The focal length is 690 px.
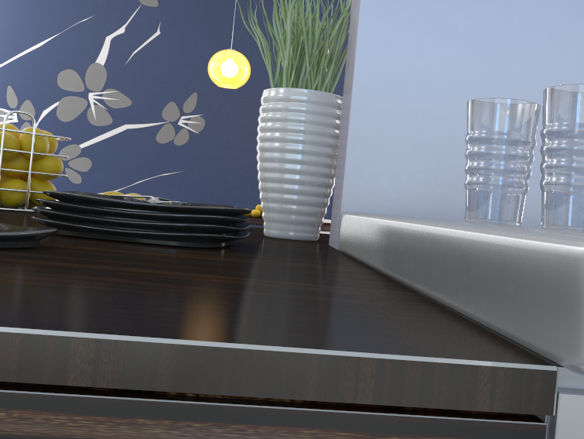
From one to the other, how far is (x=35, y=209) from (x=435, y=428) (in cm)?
58

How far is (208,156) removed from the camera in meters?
7.30

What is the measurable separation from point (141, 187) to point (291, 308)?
7074 millimetres

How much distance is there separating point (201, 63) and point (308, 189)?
21.1 feet

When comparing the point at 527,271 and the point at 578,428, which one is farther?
the point at 527,271

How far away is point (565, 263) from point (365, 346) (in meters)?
0.09

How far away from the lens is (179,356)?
0.88 feet

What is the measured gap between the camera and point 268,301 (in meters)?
0.40

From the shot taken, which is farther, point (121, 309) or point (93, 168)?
point (93, 168)

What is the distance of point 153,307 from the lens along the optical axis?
34 cm

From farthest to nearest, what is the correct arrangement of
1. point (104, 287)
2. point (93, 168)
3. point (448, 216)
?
point (93, 168)
point (448, 216)
point (104, 287)

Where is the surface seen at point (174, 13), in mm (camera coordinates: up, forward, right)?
(2167, 7234, -1236)

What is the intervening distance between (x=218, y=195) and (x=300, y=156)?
6259 millimetres

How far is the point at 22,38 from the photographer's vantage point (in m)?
7.15

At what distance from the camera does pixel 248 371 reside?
0.89 feet

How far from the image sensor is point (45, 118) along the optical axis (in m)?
7.18

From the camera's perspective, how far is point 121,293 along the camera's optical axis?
378 millimetres

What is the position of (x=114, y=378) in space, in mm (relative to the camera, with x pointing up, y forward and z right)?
(-61, 267, -67)

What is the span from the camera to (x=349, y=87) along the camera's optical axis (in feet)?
3.31

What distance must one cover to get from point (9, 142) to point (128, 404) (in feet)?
3.47

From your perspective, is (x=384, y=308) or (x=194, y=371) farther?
(x=384, y=308)

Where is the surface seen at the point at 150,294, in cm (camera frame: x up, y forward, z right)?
(-4, 38, -8)

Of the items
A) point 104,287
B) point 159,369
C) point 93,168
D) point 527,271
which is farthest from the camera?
point 93,168
